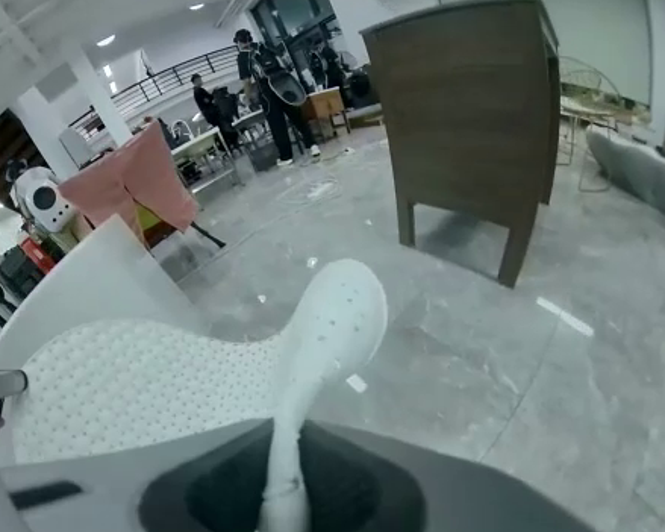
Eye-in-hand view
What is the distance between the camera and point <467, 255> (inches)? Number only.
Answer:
32.2
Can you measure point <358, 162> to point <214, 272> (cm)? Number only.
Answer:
158.2
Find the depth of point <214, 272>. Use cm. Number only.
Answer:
121.4
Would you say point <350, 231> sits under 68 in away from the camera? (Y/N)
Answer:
Y.
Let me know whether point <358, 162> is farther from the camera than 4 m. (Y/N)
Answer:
N.
